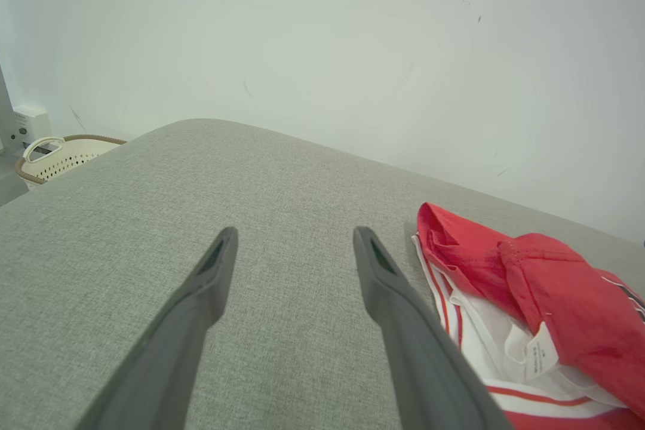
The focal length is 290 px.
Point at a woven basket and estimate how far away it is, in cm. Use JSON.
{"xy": [80, 147], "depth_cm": 70.2}
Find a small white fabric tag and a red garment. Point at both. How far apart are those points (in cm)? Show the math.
Small white fabric tag: at (540, 348), depth ≈ 16.9 cm
Red garment: at (524, 272), depth ≈ 20.4 cm
Difference in the image plane ≈ 4.2 cm
Depth difference = 20.4 − 16.9 = 3.5 cm
Distance = √(difference in the image plane² + depth difference²) = √(4.2² + 3.5²) = 5.5 cm
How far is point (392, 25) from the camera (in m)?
0.510
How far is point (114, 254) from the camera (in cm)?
21.1
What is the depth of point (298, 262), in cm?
22.8
